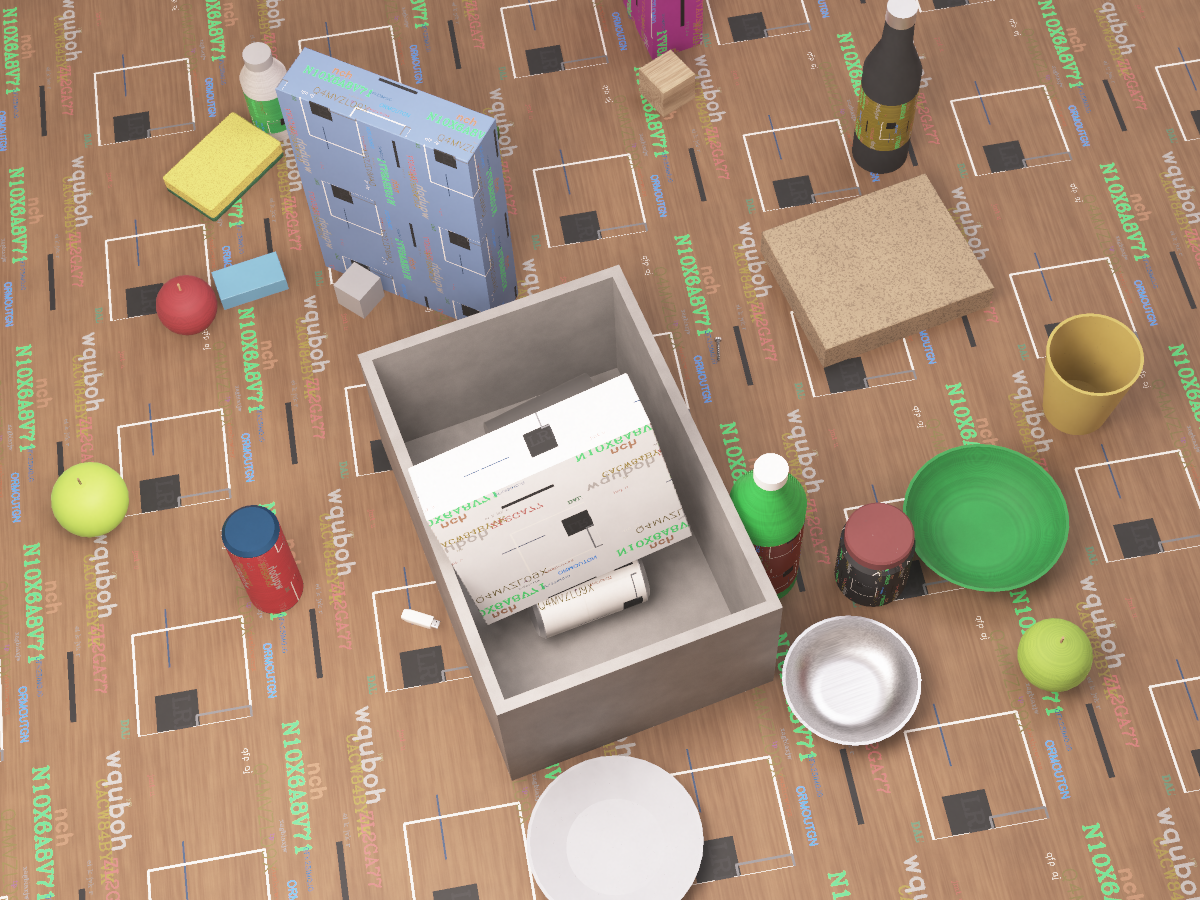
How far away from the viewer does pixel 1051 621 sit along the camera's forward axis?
1739mm

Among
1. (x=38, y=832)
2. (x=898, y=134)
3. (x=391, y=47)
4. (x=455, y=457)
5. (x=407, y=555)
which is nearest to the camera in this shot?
(x=455, y=457)

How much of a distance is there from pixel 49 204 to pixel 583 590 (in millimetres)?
770

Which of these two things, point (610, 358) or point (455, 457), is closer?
point (455, 457)

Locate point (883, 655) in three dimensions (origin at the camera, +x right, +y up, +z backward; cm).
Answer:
(26.4, -19.1, -177.6)

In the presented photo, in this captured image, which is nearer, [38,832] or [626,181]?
[38,832]

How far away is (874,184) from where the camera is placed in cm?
204.2

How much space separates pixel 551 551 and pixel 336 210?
0.451m

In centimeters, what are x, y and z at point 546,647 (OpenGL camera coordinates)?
(-5.0, -18.6, -179.8)

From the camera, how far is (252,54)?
200.3 centimetres

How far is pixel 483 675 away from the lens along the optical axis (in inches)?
63.31

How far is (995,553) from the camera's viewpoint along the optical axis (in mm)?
1828

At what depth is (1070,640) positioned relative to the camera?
172.2 centimetres

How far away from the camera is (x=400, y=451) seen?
5.619ft

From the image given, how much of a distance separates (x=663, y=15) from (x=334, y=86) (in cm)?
46.7

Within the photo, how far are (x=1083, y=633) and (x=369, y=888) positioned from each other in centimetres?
68.4

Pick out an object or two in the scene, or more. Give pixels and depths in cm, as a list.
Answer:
- box (401, 185): 179.9 cm
- cup (1088, 367): 189.6 cm

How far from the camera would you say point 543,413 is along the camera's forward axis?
5.325 feet
